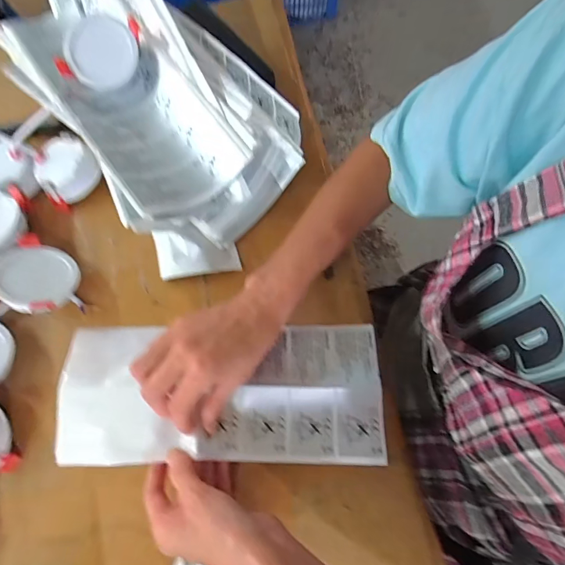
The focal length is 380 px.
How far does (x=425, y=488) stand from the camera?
0.383m

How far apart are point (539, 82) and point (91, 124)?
38.2 cm

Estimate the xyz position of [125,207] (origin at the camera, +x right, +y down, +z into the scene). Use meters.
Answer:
(-0.143, -0.069, 0.348)

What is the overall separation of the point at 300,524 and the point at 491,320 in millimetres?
239

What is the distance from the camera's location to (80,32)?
38.0 cm

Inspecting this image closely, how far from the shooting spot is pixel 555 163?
0.216 meters

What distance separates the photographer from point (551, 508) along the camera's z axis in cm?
22.6

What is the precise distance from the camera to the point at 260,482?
0.351 m

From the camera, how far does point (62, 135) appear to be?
41.8cm

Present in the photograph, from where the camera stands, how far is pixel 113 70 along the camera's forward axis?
0.405 metres

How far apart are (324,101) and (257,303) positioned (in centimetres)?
140.0

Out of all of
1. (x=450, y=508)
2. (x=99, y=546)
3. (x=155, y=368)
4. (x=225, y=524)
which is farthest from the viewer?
(x=450, y=508)

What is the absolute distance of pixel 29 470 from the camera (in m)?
0.358

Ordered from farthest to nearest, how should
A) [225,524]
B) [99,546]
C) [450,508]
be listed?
[450,508]
[99,546]
[225,524]

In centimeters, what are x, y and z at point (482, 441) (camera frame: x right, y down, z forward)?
(14.2, 11.3, 27.3)

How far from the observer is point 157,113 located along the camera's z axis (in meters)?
0.412

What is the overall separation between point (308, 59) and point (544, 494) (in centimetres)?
169.3

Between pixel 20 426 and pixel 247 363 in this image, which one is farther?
pixel 20 426

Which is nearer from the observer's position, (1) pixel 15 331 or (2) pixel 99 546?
(2) pixel 99 546

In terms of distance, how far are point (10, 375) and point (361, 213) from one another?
0.377 metres

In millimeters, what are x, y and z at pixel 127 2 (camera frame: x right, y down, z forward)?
(-176, -316, 432)

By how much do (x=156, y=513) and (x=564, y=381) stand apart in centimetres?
30.5

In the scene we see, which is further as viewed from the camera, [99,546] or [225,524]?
[99,546]
